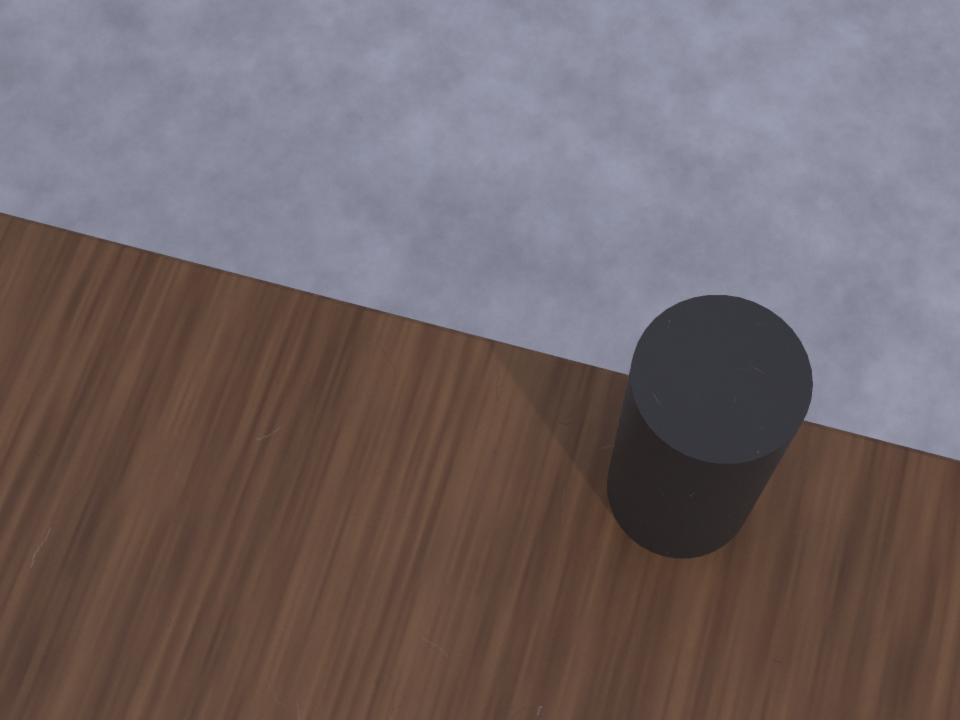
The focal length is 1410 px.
Operator: Depth order question: does the cylinder at (x=705, y=422) come after the spot at pixel (x=612, y=408) going away from the camera? True or false?
Robot: false
Operator: How far does the camera sit from the spot at pixel (x=785, y=392)? Roughly is fine. Say it as you would aloud.
Robot: thirty-two centimetres
Operator: Between the spot at pixel (x=712, y=636) and the spot at pixel (x=405, y=300), which is at greater depth?
Robot: the spot at pixel (x=405, y=300)
Operator: depth of the spot at pixel (x=802, y=441)
Roughly is fine. Say it as you would aloud.
Robot: forty-one centimetres
Operator: What's the spatial distance between the spot at pixel (x=802, y=441) and the cylinder at (x=705, y=422)? Roughly is fine. Say it as you would aloud.
Robot: ten centimetres
Operator: Let me check the distance from the spot at pixel (x=778, y=485) to the spot at pixel (x=612, y=408). Roughly is fine. Say it as you would aloud.
Robot: five centimetres
Operator: How much is the distance from the spot at pixel (x=405, y=300) to the spot at pixel (x=647, y=473)? Roughly is fine. Say it as you would aloud.
Robot: one hundred two centimetres
Operator: What is the depth value of the spot at pixel (x=647, y=473)? Roughly is fine. Say it as you would aloud.
Robot: thirty-four centimetres
